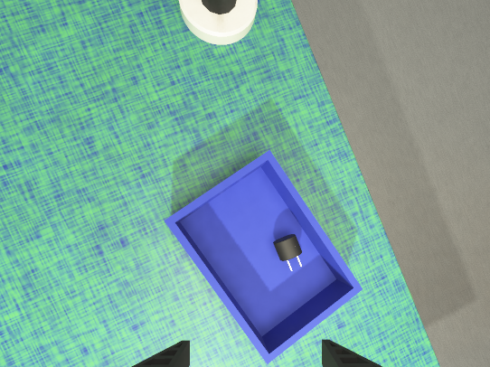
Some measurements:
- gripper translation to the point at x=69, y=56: 20.8cm left, then 24.7cm up, then 18.1cm forward
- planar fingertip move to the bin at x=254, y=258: 0.2cm left, then 1.8cm up
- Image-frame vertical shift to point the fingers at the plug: up
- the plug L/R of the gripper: right
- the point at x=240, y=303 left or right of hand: left
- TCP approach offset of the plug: 18.1cm
